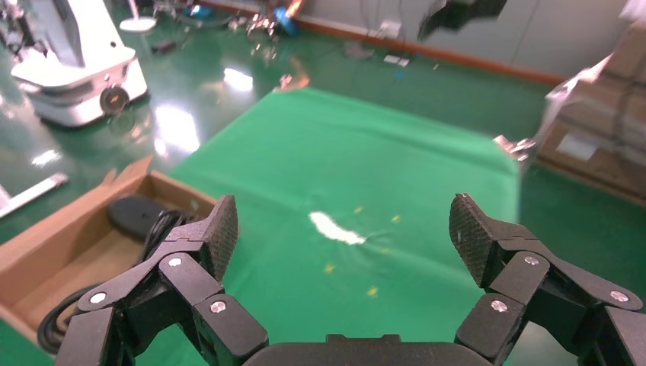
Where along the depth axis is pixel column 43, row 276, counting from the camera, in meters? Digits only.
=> 0.414
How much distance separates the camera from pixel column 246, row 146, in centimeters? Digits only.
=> 63.1
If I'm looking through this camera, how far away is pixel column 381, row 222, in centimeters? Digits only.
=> 52.1
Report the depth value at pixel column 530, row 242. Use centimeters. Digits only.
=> 11.5
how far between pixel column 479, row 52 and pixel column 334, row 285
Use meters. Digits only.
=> 2.986
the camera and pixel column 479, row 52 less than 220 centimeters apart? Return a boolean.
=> false
